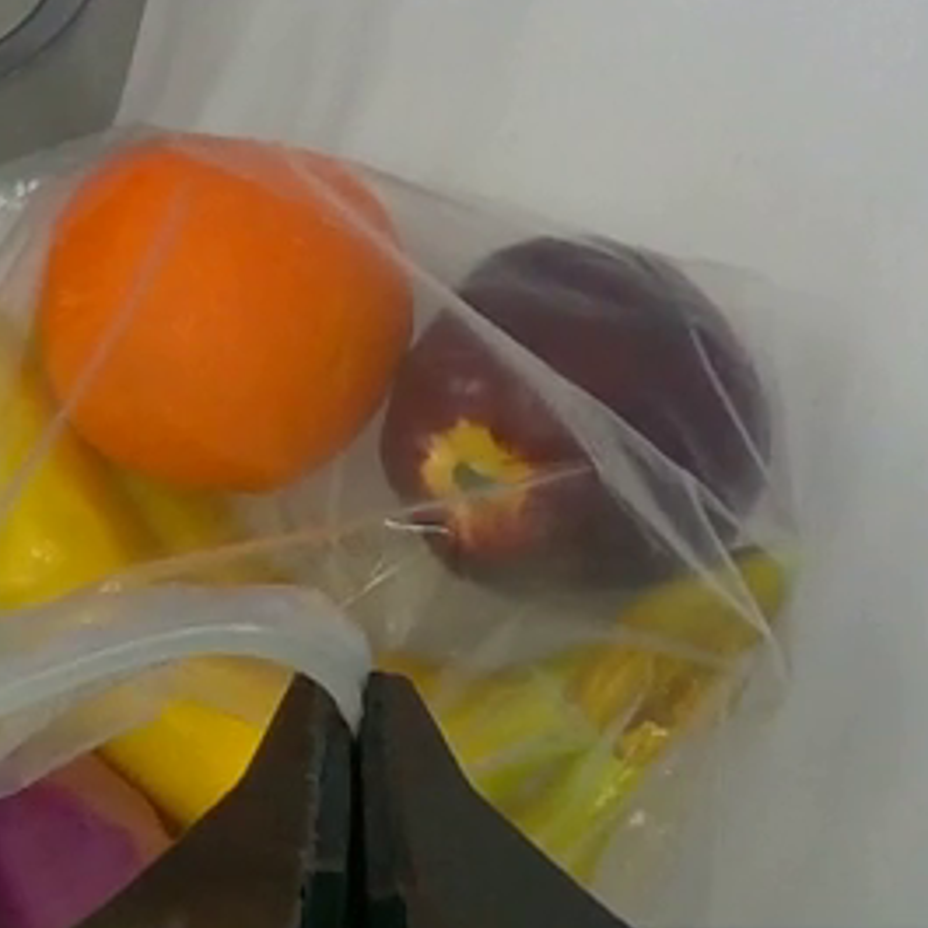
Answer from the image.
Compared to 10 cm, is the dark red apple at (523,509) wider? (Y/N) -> N
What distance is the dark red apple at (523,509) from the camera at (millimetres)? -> The camera is 273 mm from the dark red apple at (523,509).
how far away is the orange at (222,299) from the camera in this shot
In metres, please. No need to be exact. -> Approximately 0.26 m.
